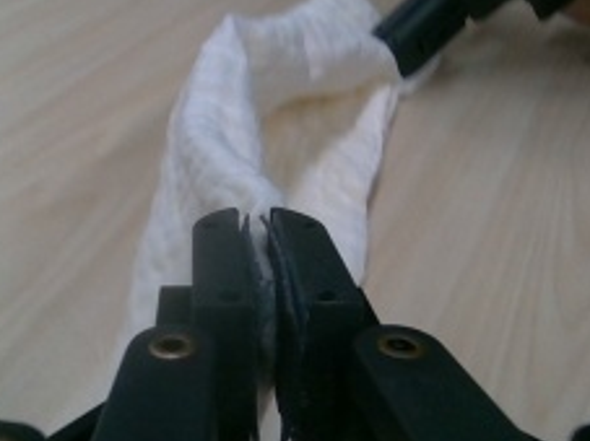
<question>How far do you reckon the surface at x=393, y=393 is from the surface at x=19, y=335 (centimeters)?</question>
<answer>14.3 cm</answer>
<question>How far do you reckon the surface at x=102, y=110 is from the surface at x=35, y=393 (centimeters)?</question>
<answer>13.2 cm</answer>
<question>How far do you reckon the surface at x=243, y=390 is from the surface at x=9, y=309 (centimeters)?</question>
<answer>12.8 cm</answer>
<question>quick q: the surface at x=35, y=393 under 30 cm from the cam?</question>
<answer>yes</answer>
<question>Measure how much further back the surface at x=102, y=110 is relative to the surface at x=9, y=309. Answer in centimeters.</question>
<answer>7.0 cm</answer>
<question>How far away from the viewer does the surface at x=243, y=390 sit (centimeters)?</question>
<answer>7.7 cm</answer>
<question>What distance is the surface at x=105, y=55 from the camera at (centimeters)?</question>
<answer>26.7 cm</answer>
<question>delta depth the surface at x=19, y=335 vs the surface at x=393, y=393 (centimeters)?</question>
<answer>10.3 cm</answer>
